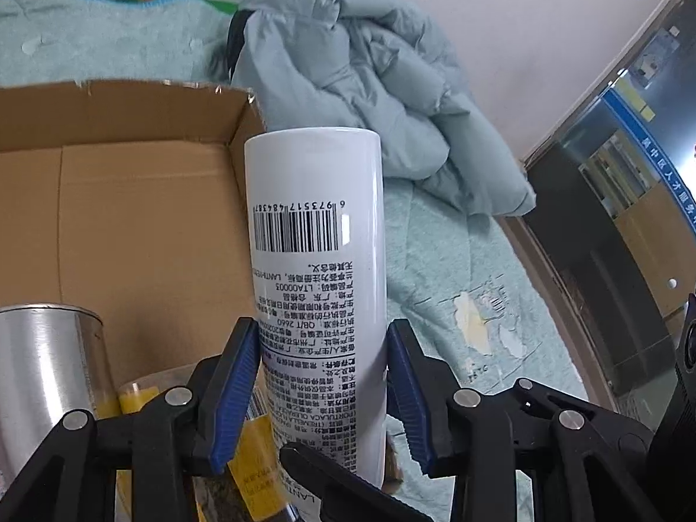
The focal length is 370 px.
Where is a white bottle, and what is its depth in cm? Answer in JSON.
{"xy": [318, 248], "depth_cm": 10.0}
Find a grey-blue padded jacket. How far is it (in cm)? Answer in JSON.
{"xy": [372, 71], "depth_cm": 47.8}
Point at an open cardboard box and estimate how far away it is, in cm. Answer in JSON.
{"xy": [117, 207], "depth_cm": 31.8}
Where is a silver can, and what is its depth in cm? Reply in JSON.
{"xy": [41, 378], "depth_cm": 14.3}
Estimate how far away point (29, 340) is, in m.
0.149
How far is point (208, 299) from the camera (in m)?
0.315
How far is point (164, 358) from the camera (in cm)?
26.8
